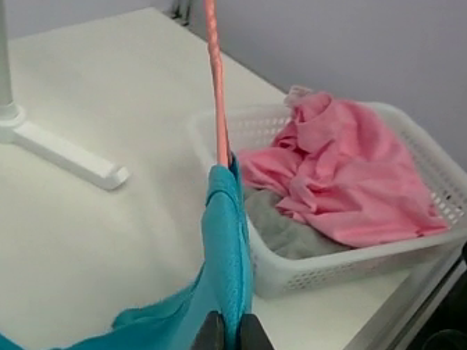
Would shoving the cloth @ (339,167) rightward bring it closer to the middle of the picture?
no

Suppose the cloth @ (339,167) gets nudged to the right in the picture; would it end up more centred?
no

